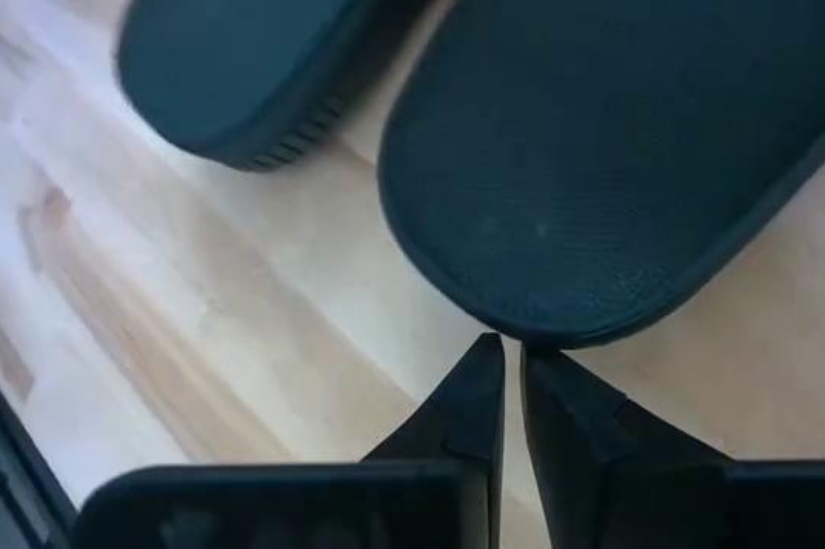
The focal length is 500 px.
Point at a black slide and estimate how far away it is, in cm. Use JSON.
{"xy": [247, 66], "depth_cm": 13.1}
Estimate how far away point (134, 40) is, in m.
0.147
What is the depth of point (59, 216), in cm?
21.0
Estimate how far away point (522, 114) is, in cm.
10.4
